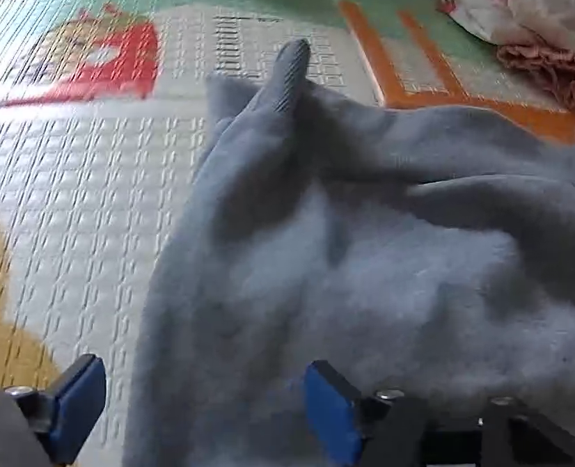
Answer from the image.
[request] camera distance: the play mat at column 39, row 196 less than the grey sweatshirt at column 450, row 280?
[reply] no
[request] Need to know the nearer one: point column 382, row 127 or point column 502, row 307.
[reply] point column 502, row 307
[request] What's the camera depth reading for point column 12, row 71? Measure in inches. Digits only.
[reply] 15.8
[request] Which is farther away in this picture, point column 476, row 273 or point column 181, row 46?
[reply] point column 181, row 46
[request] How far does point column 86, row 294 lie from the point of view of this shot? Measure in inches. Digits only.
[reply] 10.0
